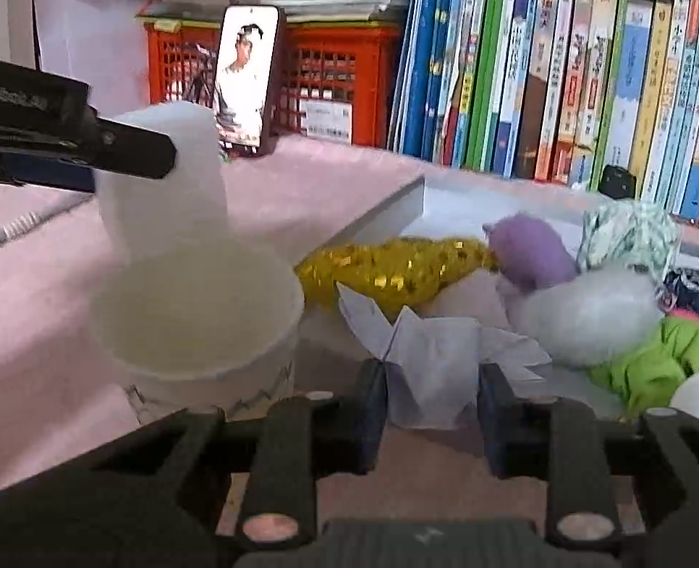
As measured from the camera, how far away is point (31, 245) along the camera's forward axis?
0.379 m

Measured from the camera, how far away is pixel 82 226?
1.325 ft

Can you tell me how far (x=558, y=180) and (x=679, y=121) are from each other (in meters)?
0.143

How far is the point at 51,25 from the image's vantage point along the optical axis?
0.539 meters

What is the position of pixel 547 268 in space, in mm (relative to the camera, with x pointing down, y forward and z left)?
(-8, 273, -104)

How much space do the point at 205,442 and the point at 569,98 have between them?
1.669ft

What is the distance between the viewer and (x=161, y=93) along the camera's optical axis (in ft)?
2.266

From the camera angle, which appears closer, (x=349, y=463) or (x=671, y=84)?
(x=349, y=463)

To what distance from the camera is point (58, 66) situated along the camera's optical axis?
569 mm

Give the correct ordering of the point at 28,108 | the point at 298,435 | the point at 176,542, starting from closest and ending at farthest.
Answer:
the point at 176,542
the point at 298,435
the point at 28,108

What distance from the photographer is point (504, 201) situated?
39.5 centimetres

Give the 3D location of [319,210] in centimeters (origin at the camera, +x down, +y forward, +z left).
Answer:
(-5.9, 43.5, 2.5)

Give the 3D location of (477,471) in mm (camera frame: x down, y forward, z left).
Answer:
(81, 217, -52)

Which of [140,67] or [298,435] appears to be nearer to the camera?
[298,435]

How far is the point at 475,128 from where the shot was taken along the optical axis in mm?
542

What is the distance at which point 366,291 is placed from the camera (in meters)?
0.256

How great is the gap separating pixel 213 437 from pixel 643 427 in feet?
0.237

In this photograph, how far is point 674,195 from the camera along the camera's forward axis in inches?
18.42

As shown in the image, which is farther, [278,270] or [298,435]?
[278,270]

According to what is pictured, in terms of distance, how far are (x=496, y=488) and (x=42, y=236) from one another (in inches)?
15.03

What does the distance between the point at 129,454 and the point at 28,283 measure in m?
0.321

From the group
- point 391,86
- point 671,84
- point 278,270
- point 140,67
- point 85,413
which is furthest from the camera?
point 140,67

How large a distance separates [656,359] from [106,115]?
2.278 feet
